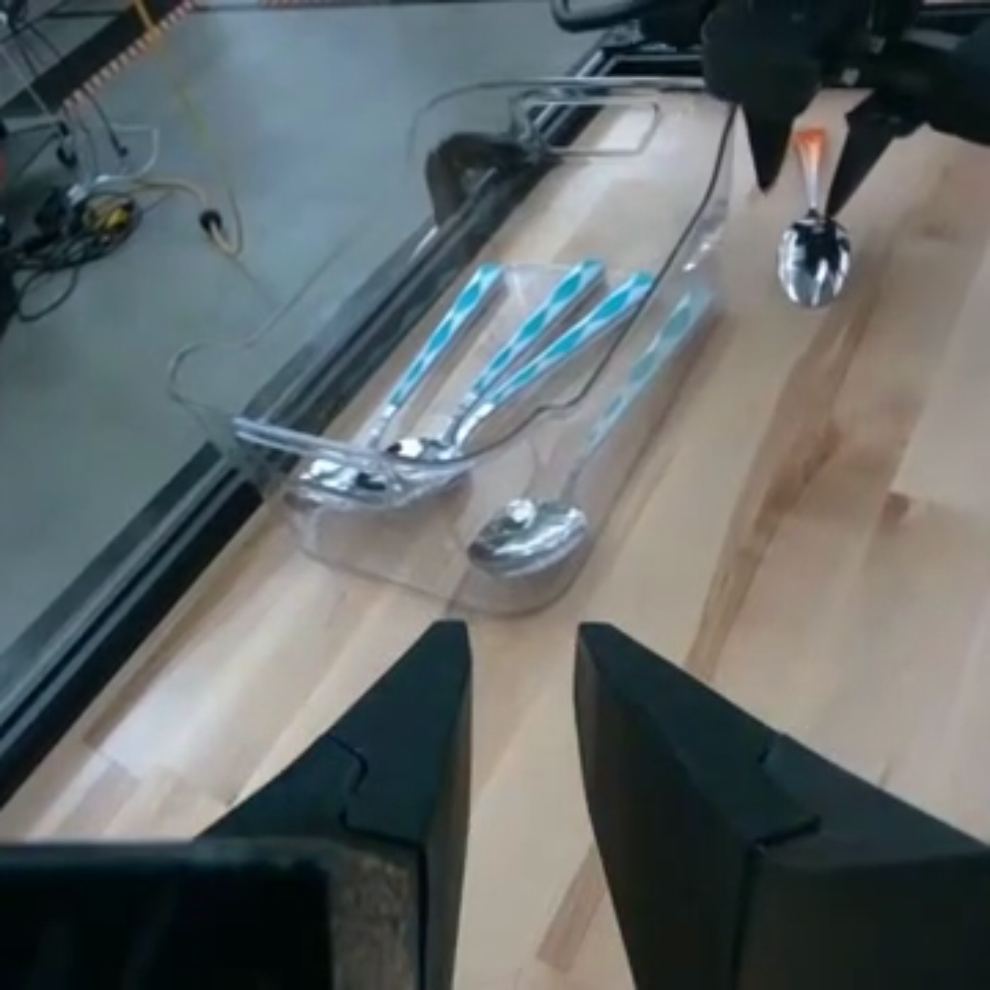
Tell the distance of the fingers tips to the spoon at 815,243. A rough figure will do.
16 inches
